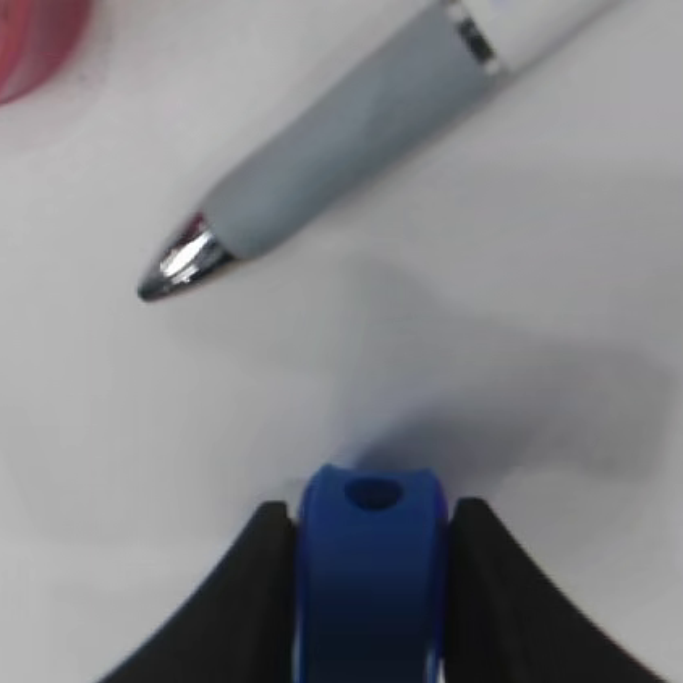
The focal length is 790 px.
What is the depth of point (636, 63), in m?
0.097
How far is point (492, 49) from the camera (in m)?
0.088
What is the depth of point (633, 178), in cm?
10.3
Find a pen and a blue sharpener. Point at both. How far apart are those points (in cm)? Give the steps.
Pen: pixel (356, 122), depth ≈ 9.4 cm
Blue sharpener: pixel (368, 622), depth ≈ 9.9 cm
Difference in the image plane ≈ 6.1 cm
Depth difference = 9.9 - 9.4 = 0.5 cm
Distance = sqrt(difference in the image plane^2 + depth difference^2) = sqrt(6.1^2 + 0.5^2) = 6.1 cm
